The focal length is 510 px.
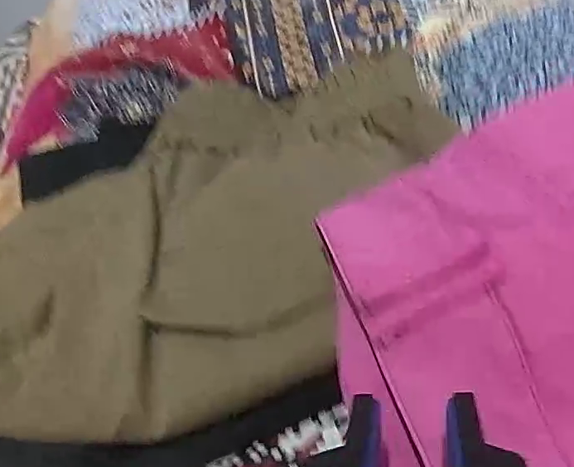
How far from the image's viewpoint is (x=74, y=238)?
0.288 meters

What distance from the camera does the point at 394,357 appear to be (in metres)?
0.151

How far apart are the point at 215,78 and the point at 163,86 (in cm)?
4.3

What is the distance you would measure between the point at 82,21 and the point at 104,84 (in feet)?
0.410

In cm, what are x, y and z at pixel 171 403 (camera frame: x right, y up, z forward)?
(-5.5, -7.4, 21.8)

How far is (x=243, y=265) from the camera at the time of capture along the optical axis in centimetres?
23.7

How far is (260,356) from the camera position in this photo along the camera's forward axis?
0.679 ft

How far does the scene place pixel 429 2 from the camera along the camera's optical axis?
386 millimetres

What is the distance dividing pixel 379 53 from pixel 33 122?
0.297m

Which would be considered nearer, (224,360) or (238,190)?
(224,360)

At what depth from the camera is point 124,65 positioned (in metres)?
0.399

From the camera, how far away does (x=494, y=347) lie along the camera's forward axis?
138 mm

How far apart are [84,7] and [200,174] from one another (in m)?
0.307

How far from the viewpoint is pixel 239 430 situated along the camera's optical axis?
8.42 inches

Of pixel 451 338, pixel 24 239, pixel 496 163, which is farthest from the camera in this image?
pixel 24 239

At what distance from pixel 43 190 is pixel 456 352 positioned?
300 mm

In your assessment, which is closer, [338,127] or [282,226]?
[282,226]

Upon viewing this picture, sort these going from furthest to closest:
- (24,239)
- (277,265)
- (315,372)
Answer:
(24,239), (277,265), (315,372)

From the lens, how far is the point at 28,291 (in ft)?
0.884

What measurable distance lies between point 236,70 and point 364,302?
11.71 inches

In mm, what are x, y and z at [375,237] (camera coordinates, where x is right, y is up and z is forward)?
(32, -1, 185)

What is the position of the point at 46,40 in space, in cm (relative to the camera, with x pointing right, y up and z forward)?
(-27.8, 21.3, 49.6)
